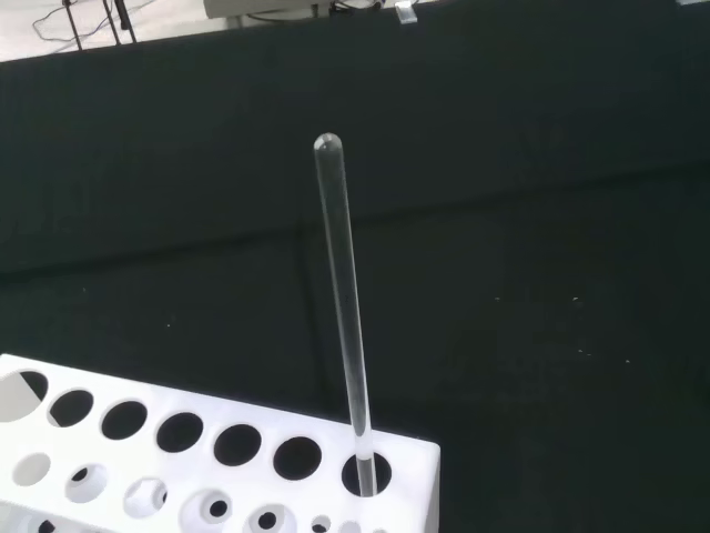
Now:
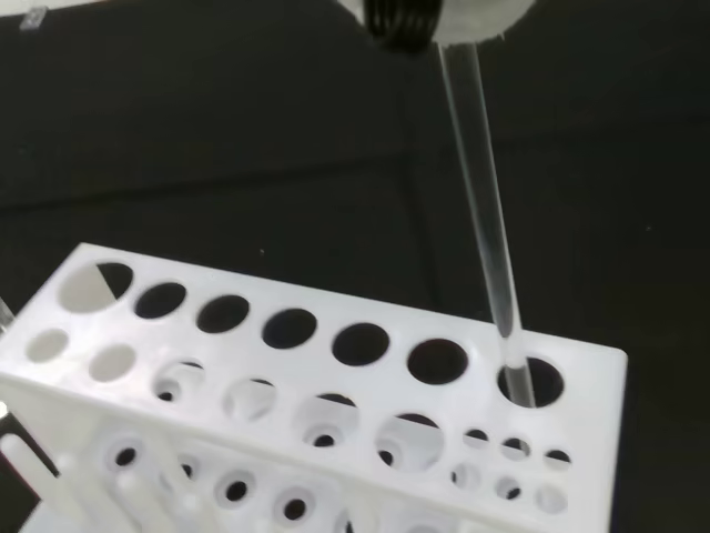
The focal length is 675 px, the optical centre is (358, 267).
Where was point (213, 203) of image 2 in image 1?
[128, 280]
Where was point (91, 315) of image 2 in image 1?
[13, 423]
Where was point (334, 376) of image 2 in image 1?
[213, 476]
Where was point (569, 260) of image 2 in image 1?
[435, 330]
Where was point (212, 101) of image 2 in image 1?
[127, 173]
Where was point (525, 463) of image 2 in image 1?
out of view
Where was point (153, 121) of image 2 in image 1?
[71, 195]
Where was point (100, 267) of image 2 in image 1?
[22, 374]
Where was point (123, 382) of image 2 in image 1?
[39, 486]
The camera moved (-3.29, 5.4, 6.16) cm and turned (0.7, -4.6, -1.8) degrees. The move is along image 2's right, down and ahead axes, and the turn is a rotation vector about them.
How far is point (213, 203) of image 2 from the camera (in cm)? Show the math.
In image 1: (128, 280)
Lens distortion: small
Corrected for the turn = (128, 280) rotated by (-0.7, 4.6, 1.8) degrees = (187, 282)
Parallax in y = 282 - 203 = 79 px
Pixels from centre = 282 - 267 = 15 px
Depth = (focal length × move down - pixels from centre × move ahead) / parallax = (675 × 5.4 - 15 × 6.16) / 79 = (3645 - 92.4) / 79 = 3552.6 / 79 = 45.0 cm
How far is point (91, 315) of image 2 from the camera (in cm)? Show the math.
In image 1: (13, 423)
Lens distortion: small
Corrected for the turn = (13, 423) rotated by (-0.7, 4.6, 1.8) degrees = (73, 416)
Parallax in y = 416 - 315 = 101 px
Pixels from centre = 416 - 267 = 149 px
Depth = (focal length × move down - pixels from centre × move ahead) / parallax = (675 × 5.4 - 149 × 6.16) / 101 = (3645 - 917.84) / 101 = 2727.16 / 101 = 27.0 cm
